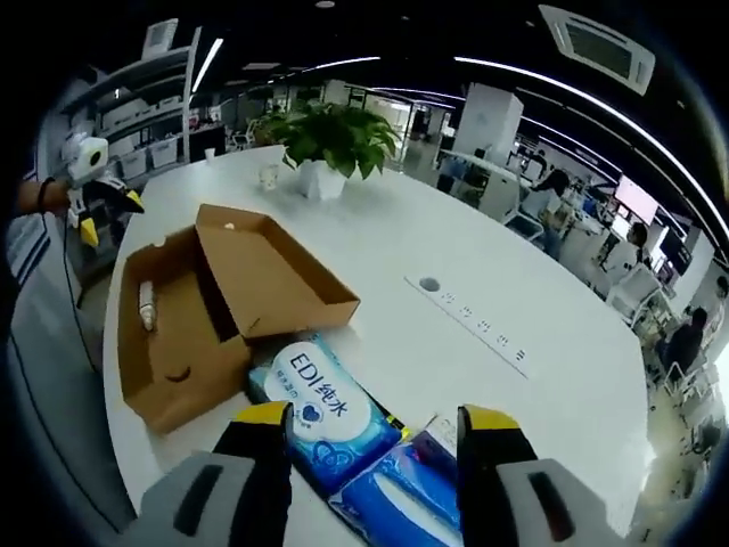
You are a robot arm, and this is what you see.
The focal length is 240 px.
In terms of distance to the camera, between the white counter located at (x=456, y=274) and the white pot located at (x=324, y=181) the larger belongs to the white pot.
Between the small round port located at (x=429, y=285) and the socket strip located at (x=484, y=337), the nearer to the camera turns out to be the socket strip.
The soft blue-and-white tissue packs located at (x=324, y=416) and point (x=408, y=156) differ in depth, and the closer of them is the soft blue-and-white tissue packs located at (x=324, y=416).
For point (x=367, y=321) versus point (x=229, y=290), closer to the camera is point (x=229, y=290).
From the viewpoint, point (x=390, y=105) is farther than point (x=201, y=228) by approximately 447 cm.
